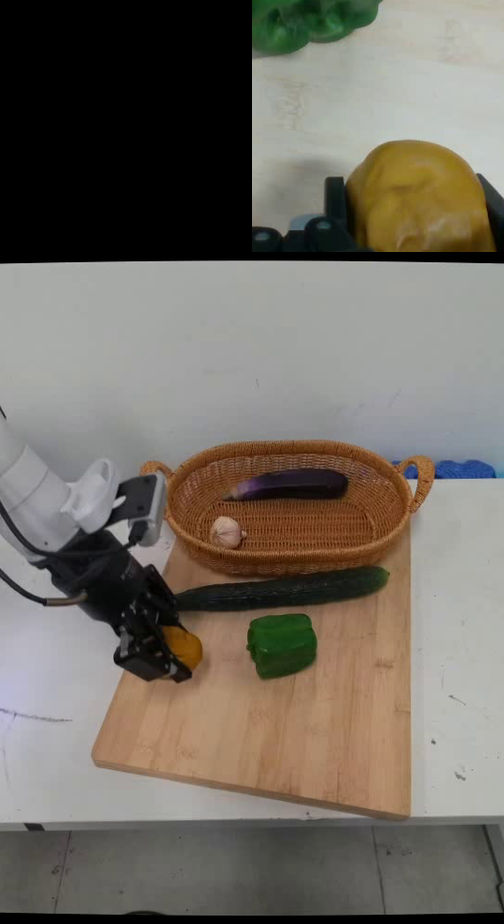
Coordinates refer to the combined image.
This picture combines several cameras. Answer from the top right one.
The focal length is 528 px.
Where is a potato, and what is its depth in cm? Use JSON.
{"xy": [424, 211], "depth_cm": 15.4}
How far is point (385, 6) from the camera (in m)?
0.257
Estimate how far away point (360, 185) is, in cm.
17.1
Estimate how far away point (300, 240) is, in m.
0.151
